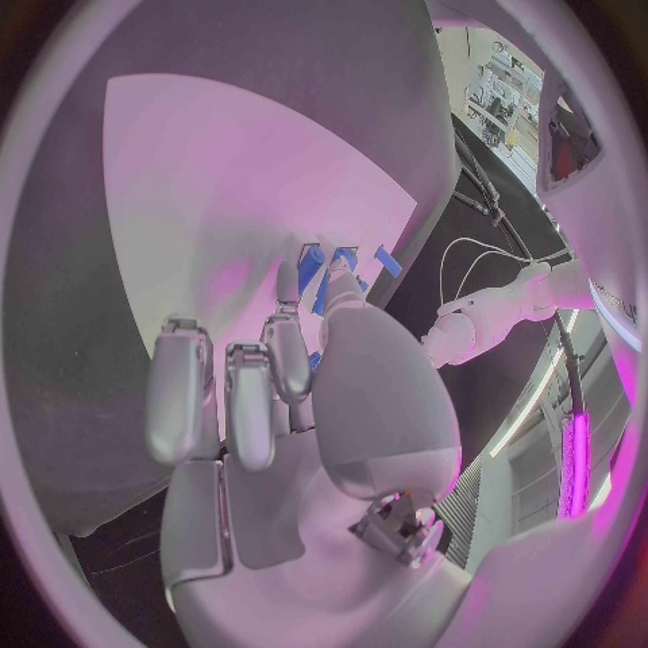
the spot at pixel (x=258, y=304) distance to camera	6 inches
camera-nearest of the spot at pixel (x=354, y=132) and the spot at pixel (x=367, y=239)	the spot at pixel (x=354, y=132)
point-to-point distance the spot at pixel (x=354, y=132)–the spot at pixel (x=224, y=300)	6 inches
farthest of the spot at pixel (x=231, y=294) and the spot at pixel (x=290, y=164)	the spot at pixel (x=231, y=294)
depth at the spot at pixel (x=421, y=238)	21 inches
